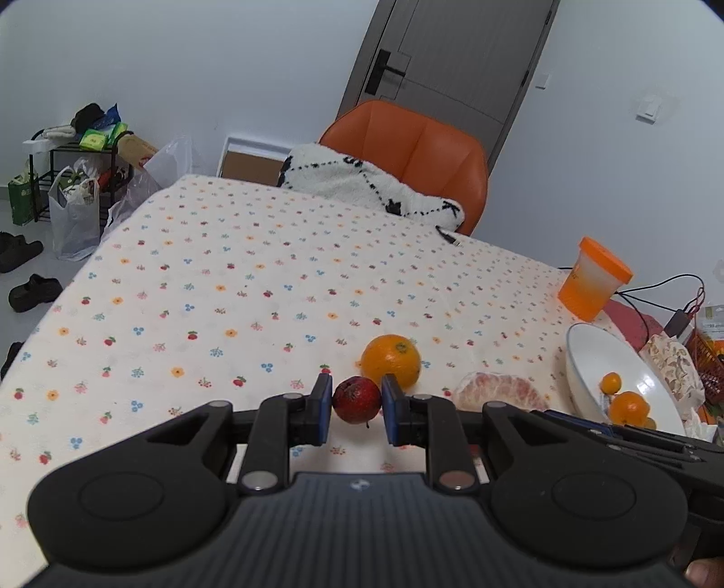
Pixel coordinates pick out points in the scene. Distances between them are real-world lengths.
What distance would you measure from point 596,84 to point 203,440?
1.645 m

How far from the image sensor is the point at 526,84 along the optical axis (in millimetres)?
1350

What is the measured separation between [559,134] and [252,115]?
1.411m

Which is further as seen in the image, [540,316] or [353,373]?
[540,316]

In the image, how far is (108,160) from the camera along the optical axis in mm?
1168

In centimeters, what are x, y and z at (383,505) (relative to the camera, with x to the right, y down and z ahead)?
(0.4, 3.7, 5.3)

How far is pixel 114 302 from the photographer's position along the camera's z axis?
188 millimetres

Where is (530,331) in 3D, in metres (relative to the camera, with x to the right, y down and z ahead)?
(0.192, 0.032, 0.346)

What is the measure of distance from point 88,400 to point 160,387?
0.148ft

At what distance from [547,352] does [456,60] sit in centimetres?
158.7

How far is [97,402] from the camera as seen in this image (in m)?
0.133

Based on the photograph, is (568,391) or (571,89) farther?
(571,89)

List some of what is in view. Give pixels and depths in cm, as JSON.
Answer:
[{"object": "red fruit", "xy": [356, 399], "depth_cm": 13.6}]

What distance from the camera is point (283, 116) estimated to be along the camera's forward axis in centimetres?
138.4

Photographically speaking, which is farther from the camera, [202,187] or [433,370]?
[202,187]

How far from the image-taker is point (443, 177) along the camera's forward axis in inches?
33.89

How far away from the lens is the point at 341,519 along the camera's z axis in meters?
0.049

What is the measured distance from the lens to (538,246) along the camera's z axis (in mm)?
1291
